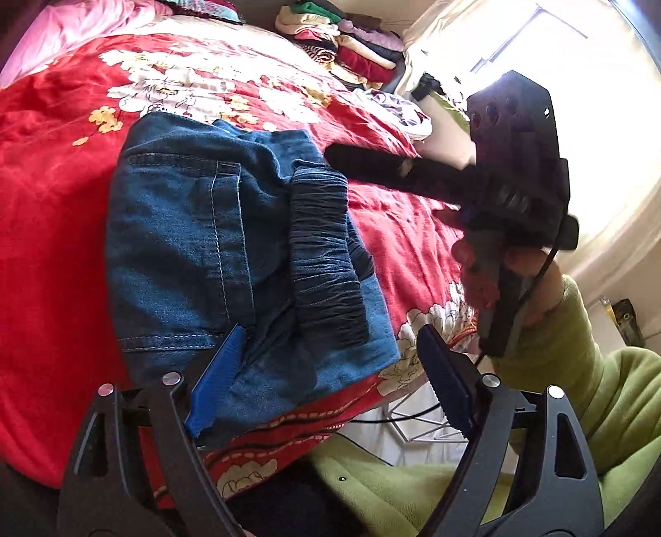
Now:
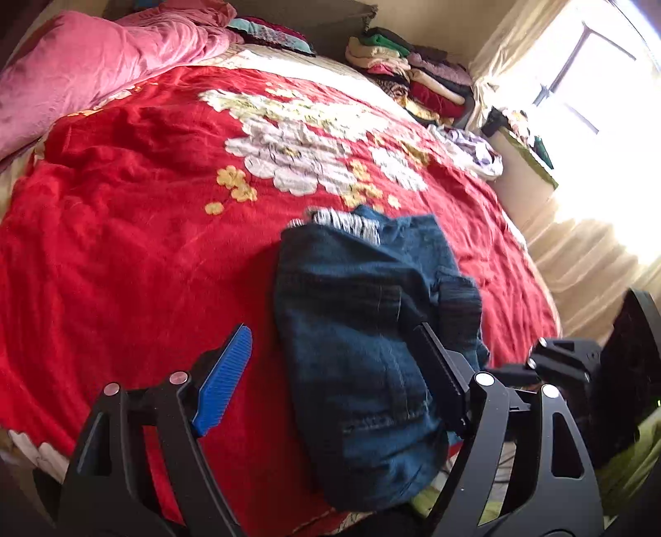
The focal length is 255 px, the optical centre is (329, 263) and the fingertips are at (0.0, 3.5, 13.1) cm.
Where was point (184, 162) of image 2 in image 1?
[69, 110]
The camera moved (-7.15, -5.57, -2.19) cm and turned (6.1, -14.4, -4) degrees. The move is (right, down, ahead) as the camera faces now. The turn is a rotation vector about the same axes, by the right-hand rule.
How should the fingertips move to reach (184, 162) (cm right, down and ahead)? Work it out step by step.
Match in image 1: (69, 110)
Lens distortion: too large to triangulate
Estimated depth ≈ 21.0 cm
Right of the camera ≈ -14.5 cm
Down from the camera ≈ -10.1 cm
From the fingertips = (right, down, depth) − fingertips = (-14.5, -10.1, 21.0) − (0.0, 3.5, 13.1) = (-14.5, -13.6, 7.9) cm
Between the fingers? no
